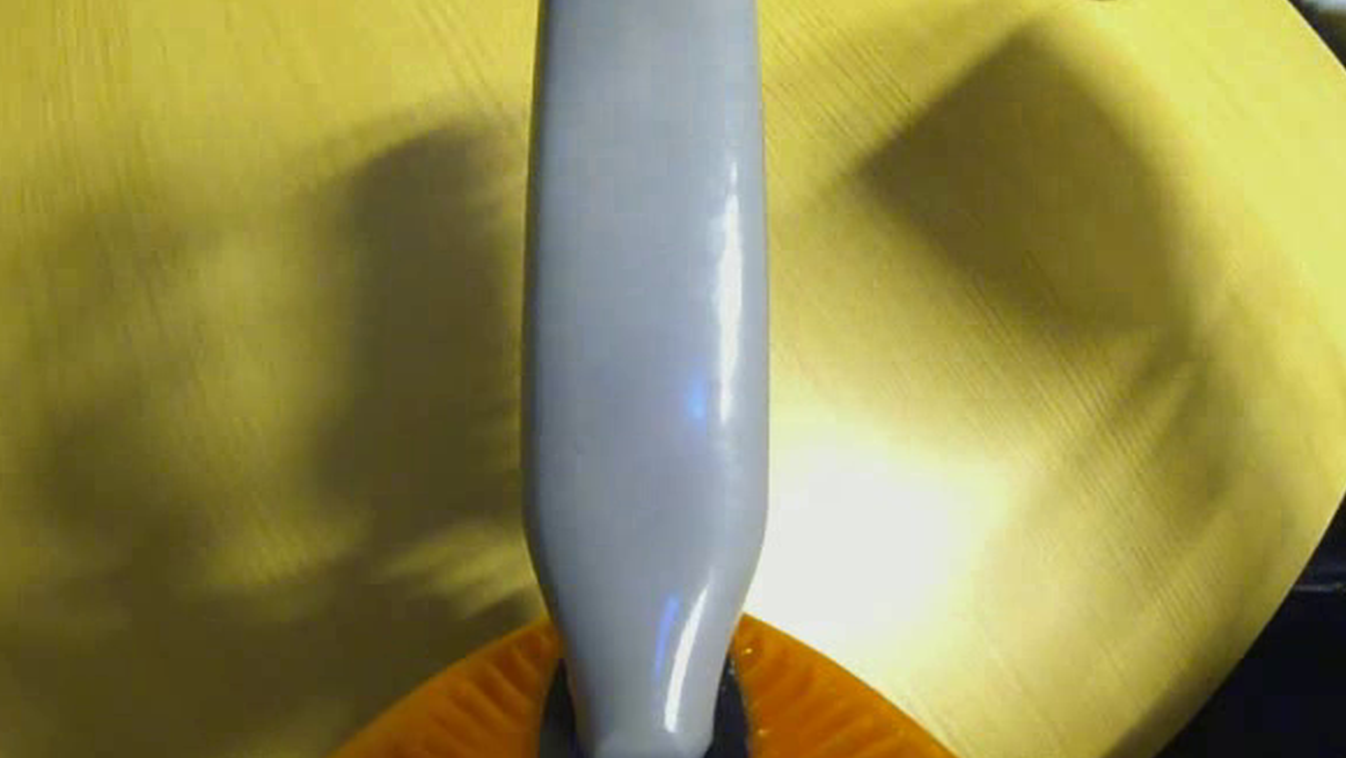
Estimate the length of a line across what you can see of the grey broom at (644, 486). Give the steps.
Physical span ≈ 3.1 cm
Edge pixels: (527, 486), (765, 486)
Apparent span = 765 - 527 = 238 px
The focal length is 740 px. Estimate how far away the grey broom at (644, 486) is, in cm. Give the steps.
Distance from the camera = focal length · physical span / apparent span = 740 · 3.1 / 238 = 9.6 cm
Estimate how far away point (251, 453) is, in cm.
14.7
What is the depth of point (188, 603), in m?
0.133
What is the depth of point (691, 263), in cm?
9.3
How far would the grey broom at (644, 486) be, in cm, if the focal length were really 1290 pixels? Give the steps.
Distance from the camera = focal length · physical span / apparent span = 1290 · 3.1 / 238 = 16.8 cm
